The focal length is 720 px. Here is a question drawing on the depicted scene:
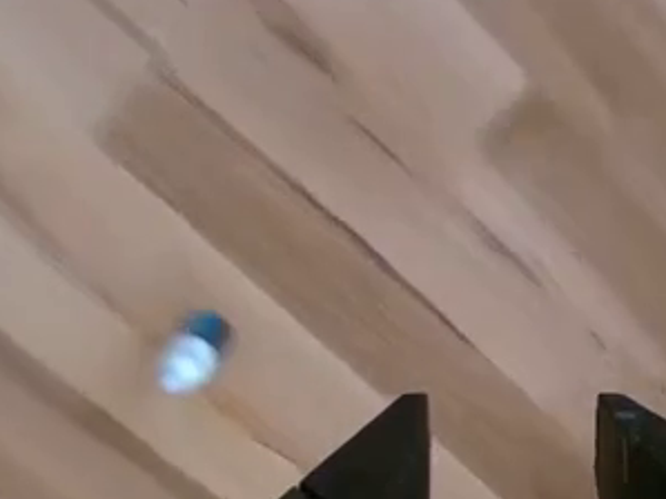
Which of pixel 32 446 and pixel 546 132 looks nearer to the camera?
pixel 546 132

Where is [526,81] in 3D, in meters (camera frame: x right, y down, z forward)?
(0.072, -0.062, 0.261)

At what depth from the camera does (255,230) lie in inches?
11.34

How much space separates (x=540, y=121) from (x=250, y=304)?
13.4 cm

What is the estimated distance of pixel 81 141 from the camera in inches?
11.32

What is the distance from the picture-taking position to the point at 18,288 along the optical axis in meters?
0.305

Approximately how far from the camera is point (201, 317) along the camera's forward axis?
0.299 m

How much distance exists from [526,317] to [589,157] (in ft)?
0.223

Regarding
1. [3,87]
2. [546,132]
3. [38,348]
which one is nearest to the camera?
[546,132]

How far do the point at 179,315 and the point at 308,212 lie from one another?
0.068 meters

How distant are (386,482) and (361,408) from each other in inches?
9.13

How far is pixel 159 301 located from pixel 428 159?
0.121m

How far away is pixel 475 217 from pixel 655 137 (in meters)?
0.075

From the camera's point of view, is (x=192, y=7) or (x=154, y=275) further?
(x=154, y=275)

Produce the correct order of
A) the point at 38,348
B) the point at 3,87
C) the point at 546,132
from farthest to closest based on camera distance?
the point at 38,348
the point at 3,87
the point at 546,132

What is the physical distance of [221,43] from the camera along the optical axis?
27.2 cm

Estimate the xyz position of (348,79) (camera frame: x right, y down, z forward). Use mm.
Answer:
(7, -62, 270)

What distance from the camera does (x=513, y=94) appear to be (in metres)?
0.263

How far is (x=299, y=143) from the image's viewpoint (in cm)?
27.8

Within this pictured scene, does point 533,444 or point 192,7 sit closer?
point 192,7

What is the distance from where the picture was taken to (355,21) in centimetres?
26.4

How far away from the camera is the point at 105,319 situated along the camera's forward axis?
30.4 cm

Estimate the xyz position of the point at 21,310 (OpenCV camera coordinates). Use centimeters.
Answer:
(-12.2, 2.5, 30.8)
